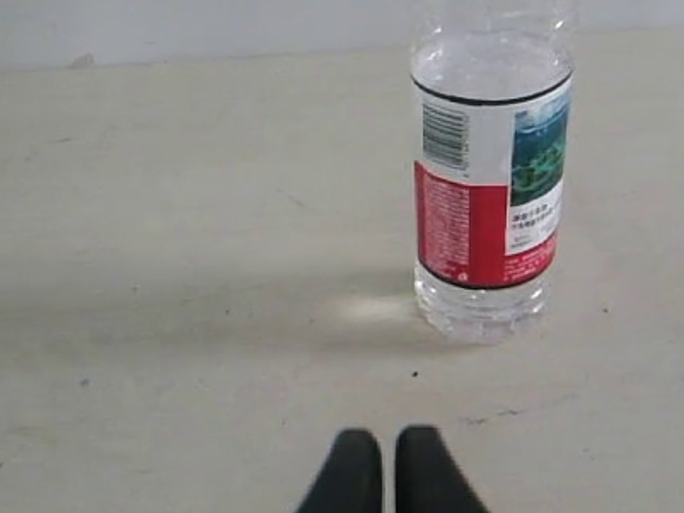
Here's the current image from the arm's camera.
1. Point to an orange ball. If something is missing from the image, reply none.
none
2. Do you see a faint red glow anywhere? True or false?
false
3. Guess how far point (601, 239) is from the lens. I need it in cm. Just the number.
44.3
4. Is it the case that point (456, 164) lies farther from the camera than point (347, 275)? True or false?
false
